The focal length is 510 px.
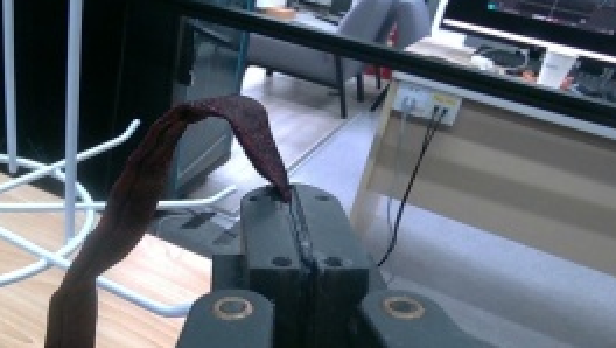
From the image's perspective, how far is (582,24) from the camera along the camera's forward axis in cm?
162.8

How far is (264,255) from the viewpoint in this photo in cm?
8.5

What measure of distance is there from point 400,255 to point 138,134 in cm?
107.2

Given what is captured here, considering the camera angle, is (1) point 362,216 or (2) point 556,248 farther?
(1) point 362,216

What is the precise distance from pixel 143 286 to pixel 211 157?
1.649 metres

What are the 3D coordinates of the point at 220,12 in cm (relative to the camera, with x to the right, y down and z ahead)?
(-20.5, -37.1, 117.5)

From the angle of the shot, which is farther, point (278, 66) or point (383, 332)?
point (278, 66)

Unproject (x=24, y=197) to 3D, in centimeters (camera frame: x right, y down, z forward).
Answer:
(-32.4, 2.6, 54.3)

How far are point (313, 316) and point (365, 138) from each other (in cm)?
300.3

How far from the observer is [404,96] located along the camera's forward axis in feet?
4.733

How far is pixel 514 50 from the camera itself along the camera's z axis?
169.4 cm

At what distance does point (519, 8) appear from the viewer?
5.450ft

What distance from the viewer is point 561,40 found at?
1.659 metres

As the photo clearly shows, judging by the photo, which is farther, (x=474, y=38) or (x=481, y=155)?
(x=474, y=38)

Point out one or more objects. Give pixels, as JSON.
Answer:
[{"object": "strap", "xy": [138, 204]}]

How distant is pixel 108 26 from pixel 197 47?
0.938 feet

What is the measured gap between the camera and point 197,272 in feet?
1.623

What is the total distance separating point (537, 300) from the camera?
1905 mm
